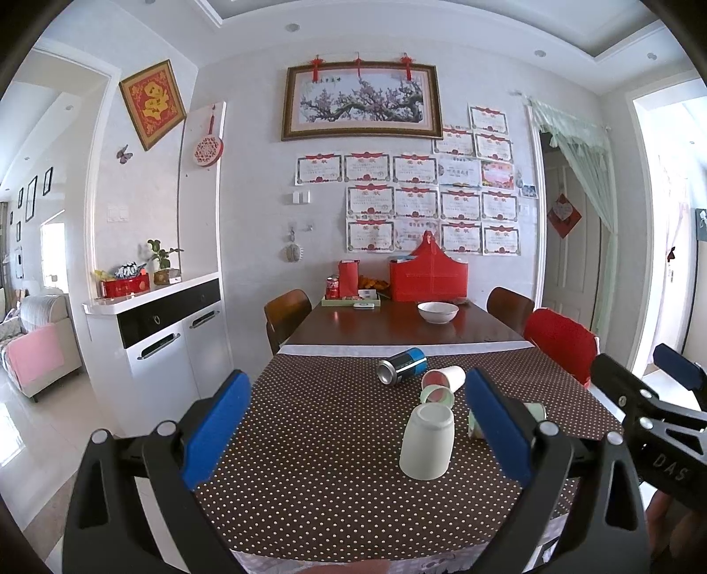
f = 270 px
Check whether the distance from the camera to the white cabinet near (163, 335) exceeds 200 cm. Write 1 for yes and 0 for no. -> 0
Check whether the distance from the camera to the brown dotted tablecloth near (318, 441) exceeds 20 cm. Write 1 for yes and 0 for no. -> 1
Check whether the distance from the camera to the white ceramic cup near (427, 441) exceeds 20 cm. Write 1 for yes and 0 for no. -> 1
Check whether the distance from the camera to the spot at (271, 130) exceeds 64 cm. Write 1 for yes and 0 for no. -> 1
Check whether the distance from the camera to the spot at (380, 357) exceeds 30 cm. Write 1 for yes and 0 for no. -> 1
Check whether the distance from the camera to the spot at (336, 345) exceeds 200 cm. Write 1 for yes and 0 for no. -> 0
